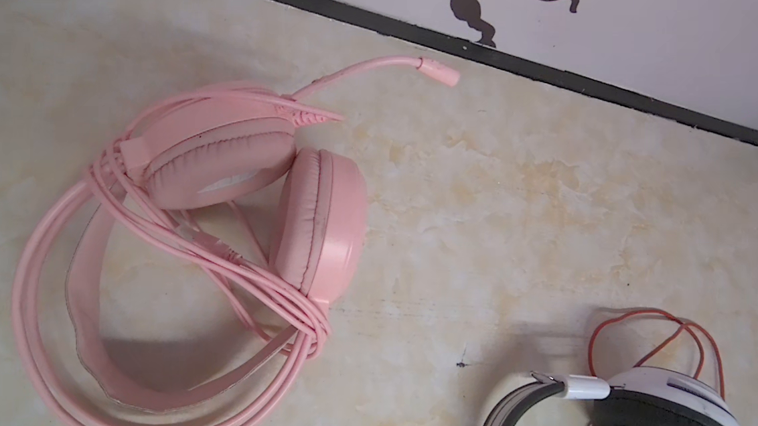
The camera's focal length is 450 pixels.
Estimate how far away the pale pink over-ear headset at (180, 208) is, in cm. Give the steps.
Real span ≈ 16.4 cm
Opposite edges: (92, 163), (343, 291)
Apparent span = sqrt((343 - 92)^2 + (291 - 163)^2) = 282 px
Distance = focal length * real span / apparent span = 450 * 16.4 / 282 = 26.2 cm
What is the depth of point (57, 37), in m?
0.333
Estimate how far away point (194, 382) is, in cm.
31.0
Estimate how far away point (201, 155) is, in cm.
25.4
